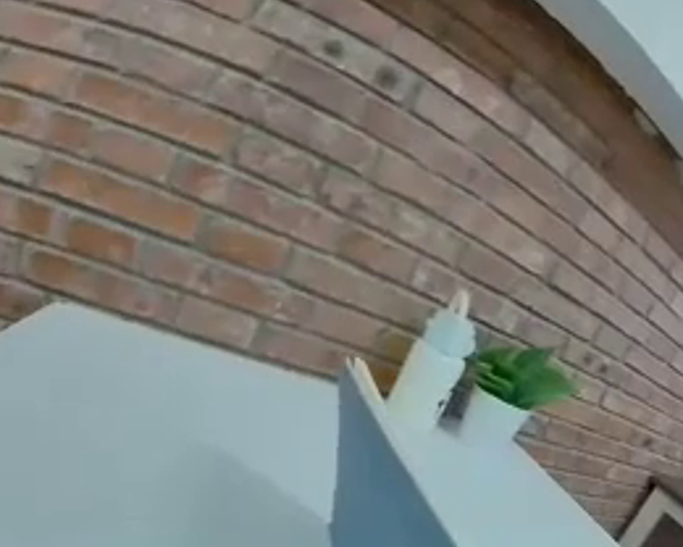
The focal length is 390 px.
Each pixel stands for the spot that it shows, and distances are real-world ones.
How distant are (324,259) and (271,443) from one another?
30.2 centimetres

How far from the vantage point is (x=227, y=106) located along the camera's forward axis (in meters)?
0.591

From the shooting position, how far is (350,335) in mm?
654

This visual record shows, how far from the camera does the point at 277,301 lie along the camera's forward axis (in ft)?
2.074

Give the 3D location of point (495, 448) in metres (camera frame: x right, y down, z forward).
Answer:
(0.251, 0.289, 0.583)

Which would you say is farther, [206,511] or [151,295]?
[151,295]

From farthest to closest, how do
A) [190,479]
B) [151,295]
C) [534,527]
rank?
[151,295], [534,527], [190,479]

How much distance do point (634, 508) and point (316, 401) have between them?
1.145m

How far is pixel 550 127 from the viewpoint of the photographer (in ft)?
2.151

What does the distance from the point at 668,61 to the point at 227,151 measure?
69.6cm

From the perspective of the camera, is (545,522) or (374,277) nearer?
(545,522)

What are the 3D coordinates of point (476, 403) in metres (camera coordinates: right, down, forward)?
(0.214, 0.206, 0.590)

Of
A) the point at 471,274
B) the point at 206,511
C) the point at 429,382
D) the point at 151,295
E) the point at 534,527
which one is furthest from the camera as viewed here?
the point at 471,274

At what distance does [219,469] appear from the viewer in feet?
1.119

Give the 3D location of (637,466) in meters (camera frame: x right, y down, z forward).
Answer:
(0.847, 0.530, 0.832)

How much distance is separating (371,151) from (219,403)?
1.354 ft

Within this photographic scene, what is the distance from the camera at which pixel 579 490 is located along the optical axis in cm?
80.3

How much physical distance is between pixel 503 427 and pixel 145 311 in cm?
58.4

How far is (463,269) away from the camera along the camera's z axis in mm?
669

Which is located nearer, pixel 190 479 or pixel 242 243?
pixel 190 479

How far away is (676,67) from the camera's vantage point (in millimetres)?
519

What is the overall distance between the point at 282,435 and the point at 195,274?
0.936 ft

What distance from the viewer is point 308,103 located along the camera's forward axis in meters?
0.604
